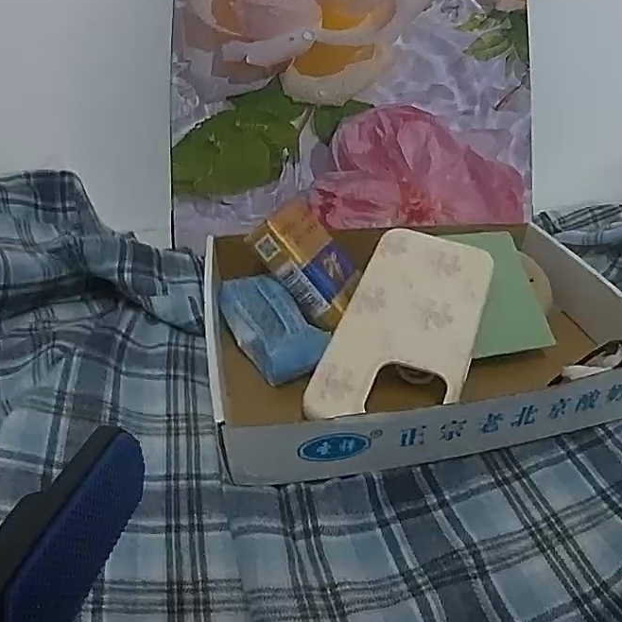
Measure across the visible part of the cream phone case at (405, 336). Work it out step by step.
True span ≈ 7.2 cm
Edge pixels: (342, 317), (472, 358)
Apparent span = sqrt((472 - 342)^2 + (358 - 317)^2) = 136 px
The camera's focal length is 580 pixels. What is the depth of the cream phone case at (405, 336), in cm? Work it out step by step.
Distance = focal length * true span / apparent span = 580 * 7.2 / 136 = 30.7 cm
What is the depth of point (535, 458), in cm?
26.6
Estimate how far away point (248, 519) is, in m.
0.22
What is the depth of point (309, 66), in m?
0.44
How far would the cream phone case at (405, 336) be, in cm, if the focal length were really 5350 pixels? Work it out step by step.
Distance = focal length * true span / apparent span = 5350 * 7.2 / 136 = 283.2 cm
